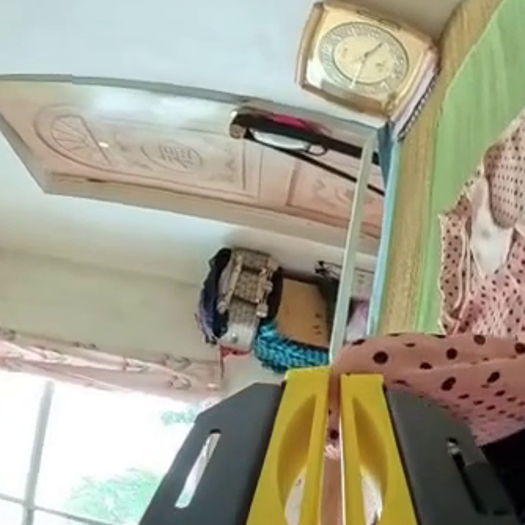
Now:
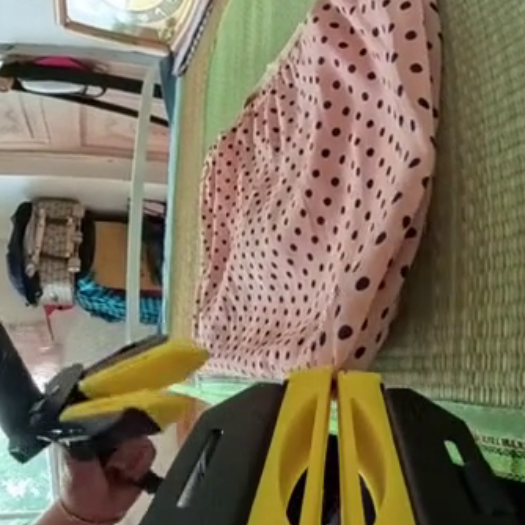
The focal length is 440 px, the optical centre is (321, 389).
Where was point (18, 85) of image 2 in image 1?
[248, 134]
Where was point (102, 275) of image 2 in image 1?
[284, 326]
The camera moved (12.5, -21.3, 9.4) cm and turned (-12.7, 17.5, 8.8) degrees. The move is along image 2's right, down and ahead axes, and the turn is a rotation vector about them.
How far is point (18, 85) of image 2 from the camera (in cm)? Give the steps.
Same point in image 1: (248, 134)
Lens distortion: too large to triangulate
Depth by eye ≈ 101.0 cm
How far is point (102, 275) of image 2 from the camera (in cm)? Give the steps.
Same point in image 1: (284, 326)
Lens distortion: too large to triangulate
Depth by eye ≈ 227.0 cm
